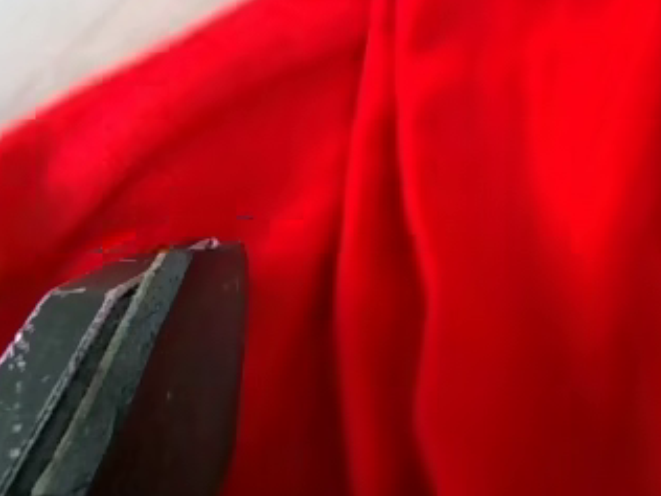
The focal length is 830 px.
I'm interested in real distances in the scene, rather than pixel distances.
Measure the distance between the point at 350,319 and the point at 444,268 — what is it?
0.046 ft

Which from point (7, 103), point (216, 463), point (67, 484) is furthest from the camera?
point (7, 103)

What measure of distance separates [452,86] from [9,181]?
0.061 metres

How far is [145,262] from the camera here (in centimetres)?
8.3

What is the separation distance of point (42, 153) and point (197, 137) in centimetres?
1.9

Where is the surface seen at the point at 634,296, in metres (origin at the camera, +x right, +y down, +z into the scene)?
(0.043, 0.007, 0.111)

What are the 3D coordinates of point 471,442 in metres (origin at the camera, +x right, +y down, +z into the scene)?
(0.017, 0.023, 0.098)

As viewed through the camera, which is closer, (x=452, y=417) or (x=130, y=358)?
(x=130, y=358)

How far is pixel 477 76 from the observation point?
0.121 metres

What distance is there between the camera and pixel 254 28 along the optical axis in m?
0.123

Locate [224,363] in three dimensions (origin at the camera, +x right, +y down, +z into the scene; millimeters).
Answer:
(-11, 12, 88)

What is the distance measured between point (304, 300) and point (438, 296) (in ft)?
0.056

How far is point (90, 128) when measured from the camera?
109 mm

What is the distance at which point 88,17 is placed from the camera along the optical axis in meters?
0.150

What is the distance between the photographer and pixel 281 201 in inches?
4.42

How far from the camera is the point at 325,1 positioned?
12.8cm

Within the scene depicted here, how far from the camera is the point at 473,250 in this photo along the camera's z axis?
0.109 meters

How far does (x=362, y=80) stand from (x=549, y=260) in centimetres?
3.8

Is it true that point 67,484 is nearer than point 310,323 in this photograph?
Yes

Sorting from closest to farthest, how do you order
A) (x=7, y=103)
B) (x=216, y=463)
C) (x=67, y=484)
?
(x=67, y=484)
(x=216, y=463)
(x=7, y=103)

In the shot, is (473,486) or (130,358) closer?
(130,358)

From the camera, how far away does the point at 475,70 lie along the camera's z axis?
0.399ft
